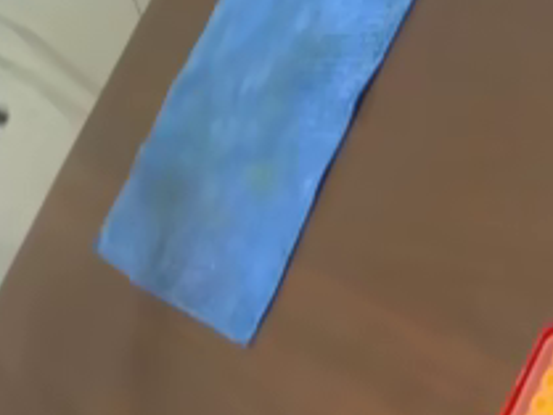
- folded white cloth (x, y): folded white cloth not visible
- cloth (x, y): (x=260, y=122)
- direct distance the spot at (x=178, y=11)–the spot at (x=324, y=302): 0.480 meters
